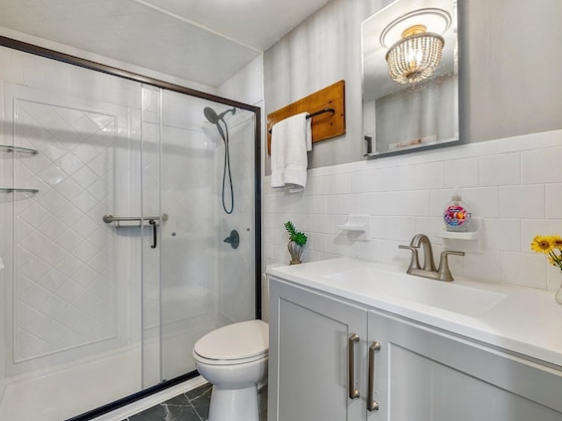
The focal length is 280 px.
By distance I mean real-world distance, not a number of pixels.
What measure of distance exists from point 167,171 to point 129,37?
3.12 feet

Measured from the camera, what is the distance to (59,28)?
1.73 metres

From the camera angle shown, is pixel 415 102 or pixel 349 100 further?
pixel 349 100

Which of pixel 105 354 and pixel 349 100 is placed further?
pixel 105 354

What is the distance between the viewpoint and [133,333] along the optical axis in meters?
2.13

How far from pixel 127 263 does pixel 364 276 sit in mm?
1814

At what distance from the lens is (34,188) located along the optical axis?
178 cm

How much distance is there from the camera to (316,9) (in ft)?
5.37

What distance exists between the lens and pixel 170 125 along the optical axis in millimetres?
1847

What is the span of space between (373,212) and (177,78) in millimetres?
2072

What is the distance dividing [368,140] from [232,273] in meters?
1.37

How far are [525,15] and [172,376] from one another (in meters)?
2.40

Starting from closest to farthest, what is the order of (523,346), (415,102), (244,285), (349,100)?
(523,346) < (415,102) < (349,100) < (244,285)

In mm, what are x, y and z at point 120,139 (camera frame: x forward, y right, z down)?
(2085, -1239, -542)

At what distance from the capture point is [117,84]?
2071mm

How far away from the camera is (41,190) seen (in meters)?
1.81

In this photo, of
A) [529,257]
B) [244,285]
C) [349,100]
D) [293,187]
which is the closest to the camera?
[529,257]

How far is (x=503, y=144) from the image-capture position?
97 cm

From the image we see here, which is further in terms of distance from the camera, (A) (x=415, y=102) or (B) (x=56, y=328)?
(B) (x=56, y=328)

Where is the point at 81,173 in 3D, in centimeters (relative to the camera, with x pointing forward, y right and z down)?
(195, -144, -26)

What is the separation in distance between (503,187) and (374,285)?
0.58 meters

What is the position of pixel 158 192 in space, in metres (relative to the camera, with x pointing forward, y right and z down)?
(1.82, -0.82, -0.12)

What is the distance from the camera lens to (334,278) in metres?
1.11
